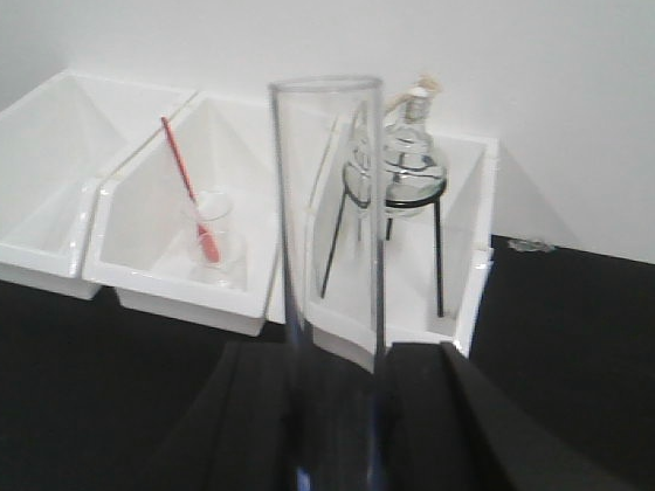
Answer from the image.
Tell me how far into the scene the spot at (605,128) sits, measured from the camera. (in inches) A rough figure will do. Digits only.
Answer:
21
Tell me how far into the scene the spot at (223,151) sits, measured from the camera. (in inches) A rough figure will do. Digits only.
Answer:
25
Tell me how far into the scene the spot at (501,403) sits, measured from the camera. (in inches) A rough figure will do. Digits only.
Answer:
4
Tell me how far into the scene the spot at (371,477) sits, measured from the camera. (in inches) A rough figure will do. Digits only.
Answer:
4
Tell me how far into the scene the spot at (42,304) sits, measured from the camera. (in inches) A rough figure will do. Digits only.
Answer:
21
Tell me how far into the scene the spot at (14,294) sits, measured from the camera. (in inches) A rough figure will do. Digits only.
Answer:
21
